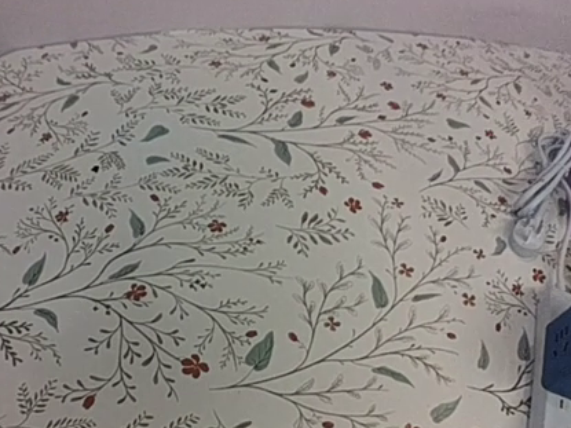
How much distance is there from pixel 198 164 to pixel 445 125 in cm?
29.4

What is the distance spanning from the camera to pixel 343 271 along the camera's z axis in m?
0.39

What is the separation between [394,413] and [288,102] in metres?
0.34

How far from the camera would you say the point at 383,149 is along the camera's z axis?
48.8 centimetres

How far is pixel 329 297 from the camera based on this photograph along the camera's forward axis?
0.37 metres

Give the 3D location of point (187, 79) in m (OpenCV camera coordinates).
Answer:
(-0.111, -0.158, 0.524)

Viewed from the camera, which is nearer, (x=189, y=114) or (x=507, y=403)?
(x=507, y=403)

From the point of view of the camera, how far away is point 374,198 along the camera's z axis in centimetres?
44.1

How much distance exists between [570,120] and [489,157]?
0.22 metres

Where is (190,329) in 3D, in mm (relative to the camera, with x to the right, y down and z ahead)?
(-69, 85, 334)

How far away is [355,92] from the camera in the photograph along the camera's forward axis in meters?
0.55

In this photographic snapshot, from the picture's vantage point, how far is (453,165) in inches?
19.26

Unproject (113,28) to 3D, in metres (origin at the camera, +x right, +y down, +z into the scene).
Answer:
(-0.223, -0.251, 0.562)

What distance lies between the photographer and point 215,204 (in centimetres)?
41.1

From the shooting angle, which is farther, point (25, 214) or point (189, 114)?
point (189, 114)

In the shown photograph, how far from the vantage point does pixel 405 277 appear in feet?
1.28

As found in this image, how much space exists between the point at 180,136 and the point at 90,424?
0.949 feet

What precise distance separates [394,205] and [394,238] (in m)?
0.04

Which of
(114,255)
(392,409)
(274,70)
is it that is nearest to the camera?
(392,409)

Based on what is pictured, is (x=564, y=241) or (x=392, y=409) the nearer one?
(x=392, y=409)

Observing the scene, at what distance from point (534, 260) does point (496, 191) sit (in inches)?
3.49

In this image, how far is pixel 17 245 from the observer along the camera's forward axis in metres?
0.35

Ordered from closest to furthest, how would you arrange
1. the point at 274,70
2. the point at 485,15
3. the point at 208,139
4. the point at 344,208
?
the point at 344,208, the point at 208,139, the point at 274,70, the point at 485,15
